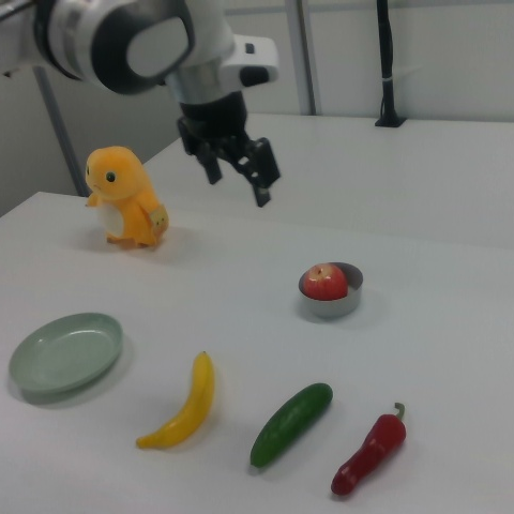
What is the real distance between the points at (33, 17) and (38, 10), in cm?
0.9
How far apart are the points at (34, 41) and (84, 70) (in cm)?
7.7
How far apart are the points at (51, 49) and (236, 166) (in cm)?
25.1
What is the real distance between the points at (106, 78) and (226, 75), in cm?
14.3
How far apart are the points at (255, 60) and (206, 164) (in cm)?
20.0
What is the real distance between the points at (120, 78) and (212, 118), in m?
0.15
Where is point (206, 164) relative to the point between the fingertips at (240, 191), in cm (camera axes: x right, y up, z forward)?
-4.5, 3.5, -0.6
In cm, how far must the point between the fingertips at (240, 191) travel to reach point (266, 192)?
6.1
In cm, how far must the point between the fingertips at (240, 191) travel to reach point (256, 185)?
6.9
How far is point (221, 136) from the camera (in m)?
0.77
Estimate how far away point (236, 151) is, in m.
0.79
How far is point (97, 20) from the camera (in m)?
0.59
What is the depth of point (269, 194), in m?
0.84
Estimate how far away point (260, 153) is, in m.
0.77
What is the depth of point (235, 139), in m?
0.78
